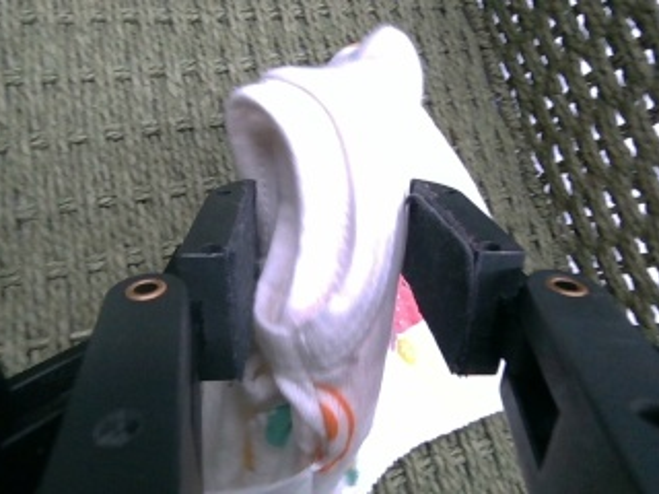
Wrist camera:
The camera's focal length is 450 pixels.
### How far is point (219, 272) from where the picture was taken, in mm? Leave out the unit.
79

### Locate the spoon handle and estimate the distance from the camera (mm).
not in frame

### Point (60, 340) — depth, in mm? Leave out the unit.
140

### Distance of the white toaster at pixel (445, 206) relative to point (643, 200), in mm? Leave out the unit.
not in frame

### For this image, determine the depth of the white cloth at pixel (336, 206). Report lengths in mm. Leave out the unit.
98

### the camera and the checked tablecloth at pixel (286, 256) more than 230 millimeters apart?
not in frame

